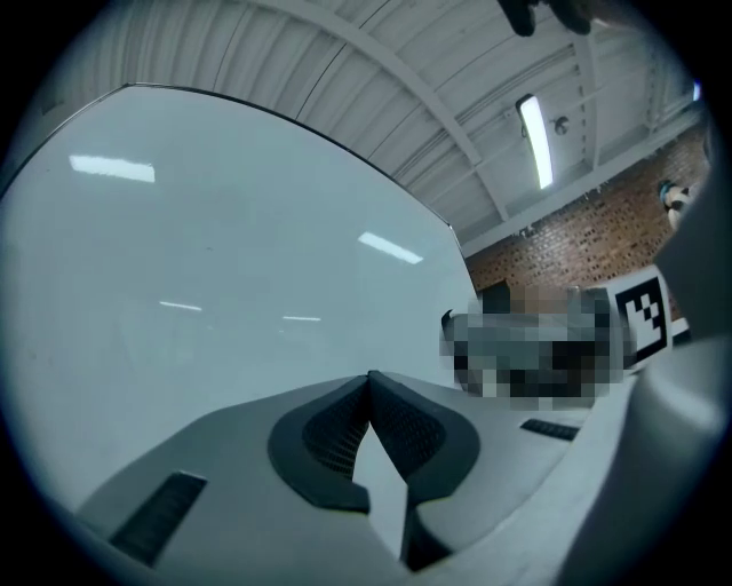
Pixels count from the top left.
**Question:** What's the distance to pixel (x=307, y=317) from the camera position? Round it. Don't use digits.
**Answer:** Sixteen centimetres.

**Question:** Say which is more distant from the camera: the board at (x=207, y=264) or pixel (x=246, y=152).
**Answer:** Pixel (x=246, y=152).

**Question:** From the camera, how far is pixel (x=336, y=195)? Round it. Don't use digits.
**Answer:** Twenty-five centimetres.

**Question:** Which is further off, pixel (x=438, y=231) or pixel (x=296, y=325)?
**Answer:** Pixel (x=438, y=231).

**Question:** Given pixel (x=382, y=346) and pixel (x=219, y=224), return the one farther from the camera.
**Answer:** Pixel (x=382, y=346).

